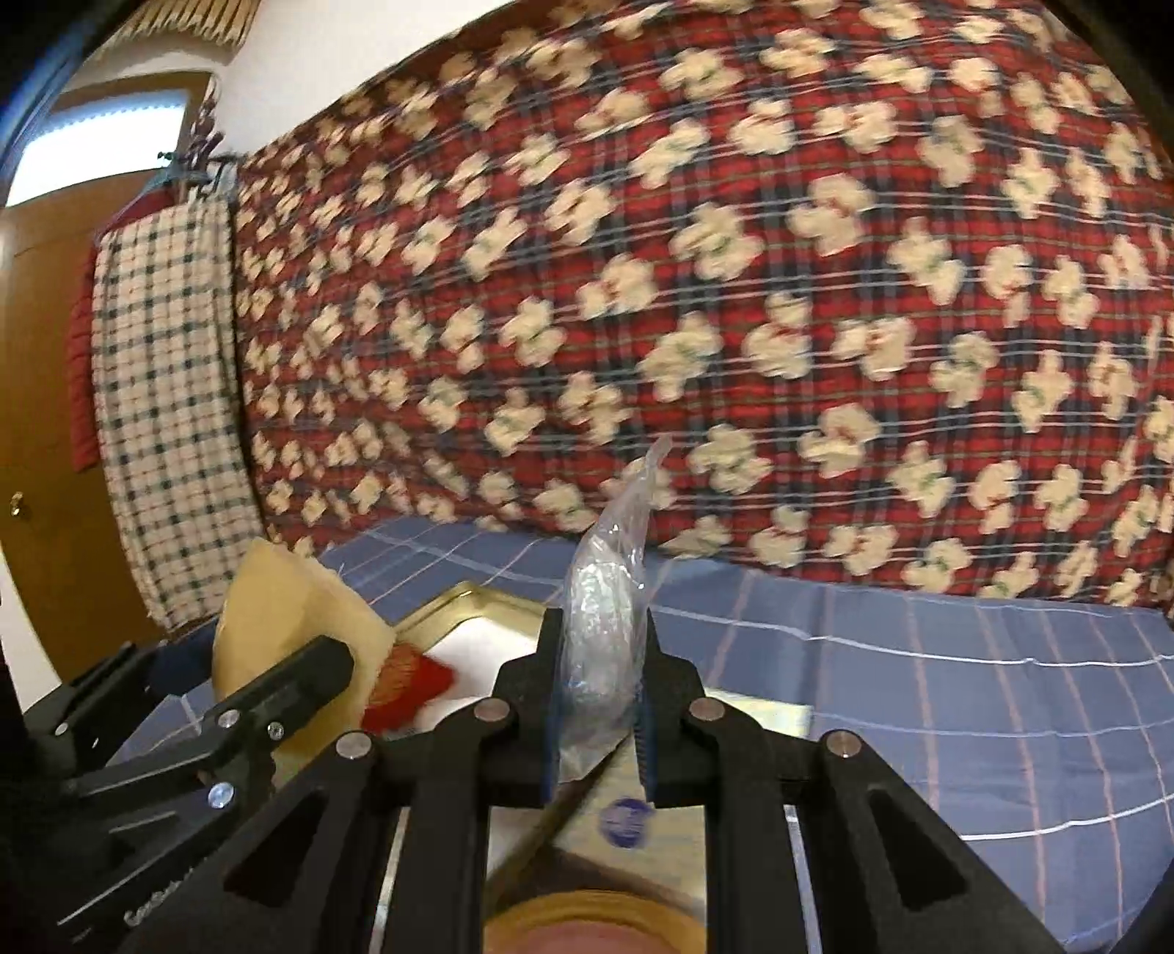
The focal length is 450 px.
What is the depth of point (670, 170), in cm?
32.9
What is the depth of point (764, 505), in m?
0.431
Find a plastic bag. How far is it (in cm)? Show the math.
Position in the image: (605, 597)
Opposite edges: (564, 603), (646, 613)
Apparent span = √((646 − 564)² + (613 − 603)²) = 83 px
Physical span ≈ 1.8 cm
Distance from the camera = focal length × physical span / apparent span = 450 × 1.8 / 83 = 9.8 cm
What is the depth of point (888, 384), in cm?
33.1
